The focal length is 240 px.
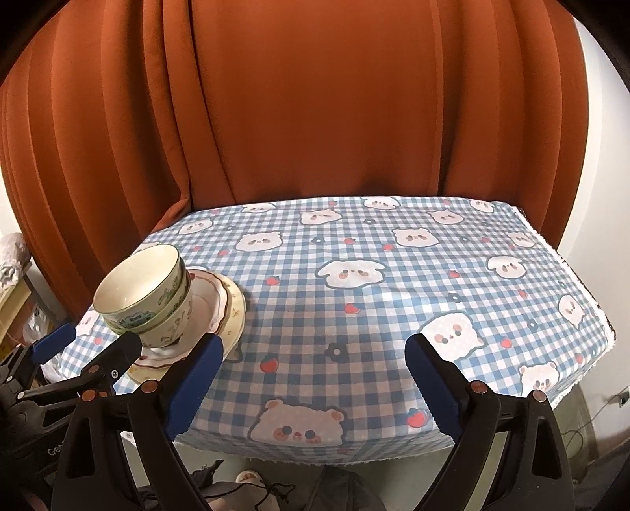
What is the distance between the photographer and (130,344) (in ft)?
0.37

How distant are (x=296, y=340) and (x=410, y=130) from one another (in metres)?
0.57

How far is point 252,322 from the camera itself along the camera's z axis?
33.2 centimetres

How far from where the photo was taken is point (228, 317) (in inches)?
11.22

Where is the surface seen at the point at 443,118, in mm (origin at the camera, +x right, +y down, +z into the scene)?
(350, -405, 489)

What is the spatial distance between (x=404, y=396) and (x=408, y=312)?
0.13 meters

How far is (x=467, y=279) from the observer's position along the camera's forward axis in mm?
371

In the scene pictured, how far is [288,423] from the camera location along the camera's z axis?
21.9cm

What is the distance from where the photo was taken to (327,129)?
535 mm

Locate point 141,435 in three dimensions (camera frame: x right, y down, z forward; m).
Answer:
(-0.052, 0.050, 0.046)

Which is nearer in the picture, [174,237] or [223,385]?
[223,385]

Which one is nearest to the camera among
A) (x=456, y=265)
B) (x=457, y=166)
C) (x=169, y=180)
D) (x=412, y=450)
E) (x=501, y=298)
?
(x=412, y=450)

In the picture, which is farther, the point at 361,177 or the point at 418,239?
the point at 361,177

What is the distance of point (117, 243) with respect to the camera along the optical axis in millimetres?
645

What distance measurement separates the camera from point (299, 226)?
21.55 inches

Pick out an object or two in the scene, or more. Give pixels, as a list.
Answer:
- bowls (145, 291)

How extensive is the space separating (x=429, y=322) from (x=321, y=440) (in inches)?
8.45

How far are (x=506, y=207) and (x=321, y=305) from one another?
0.70 meters
